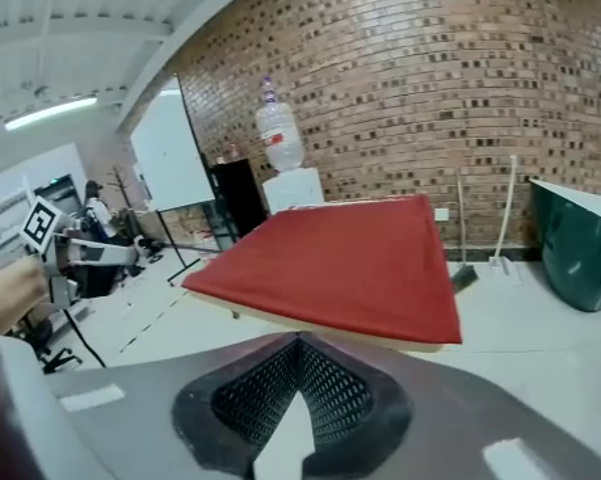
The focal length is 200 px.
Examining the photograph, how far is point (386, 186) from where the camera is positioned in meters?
1.345

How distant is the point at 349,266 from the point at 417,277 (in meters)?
0.135

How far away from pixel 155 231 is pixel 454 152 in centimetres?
459.7

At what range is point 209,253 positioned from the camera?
2070mm

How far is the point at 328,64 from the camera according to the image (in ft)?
3.524

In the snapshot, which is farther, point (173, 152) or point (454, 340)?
point (173, 152)

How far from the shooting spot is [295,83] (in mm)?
1227

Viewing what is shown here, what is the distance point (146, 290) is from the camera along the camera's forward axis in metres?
2.150

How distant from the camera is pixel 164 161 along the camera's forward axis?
1409 mm

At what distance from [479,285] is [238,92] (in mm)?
2379

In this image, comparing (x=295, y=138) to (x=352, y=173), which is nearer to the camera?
(x=295, y=138)

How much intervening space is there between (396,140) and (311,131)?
61.8cm

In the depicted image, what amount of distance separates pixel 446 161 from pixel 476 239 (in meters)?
0.629

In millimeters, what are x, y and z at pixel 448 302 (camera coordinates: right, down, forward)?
(218, 93, 248)

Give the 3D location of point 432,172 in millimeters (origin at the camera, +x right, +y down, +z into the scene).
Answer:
(884, -450, 1149)

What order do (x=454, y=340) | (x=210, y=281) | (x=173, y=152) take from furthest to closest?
(x=173, y=152)
(x=210, y=281)
(x=454, y=340)

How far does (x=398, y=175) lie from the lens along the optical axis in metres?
1.264

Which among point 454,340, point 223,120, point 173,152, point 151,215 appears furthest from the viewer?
point 151,215

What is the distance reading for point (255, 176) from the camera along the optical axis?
1.810m

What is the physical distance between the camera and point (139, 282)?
7.945 feet

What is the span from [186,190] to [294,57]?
1299mm

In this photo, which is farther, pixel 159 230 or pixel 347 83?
pixel 159 230

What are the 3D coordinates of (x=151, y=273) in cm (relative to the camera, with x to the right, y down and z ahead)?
(-227.6, 52.1, 261.3)
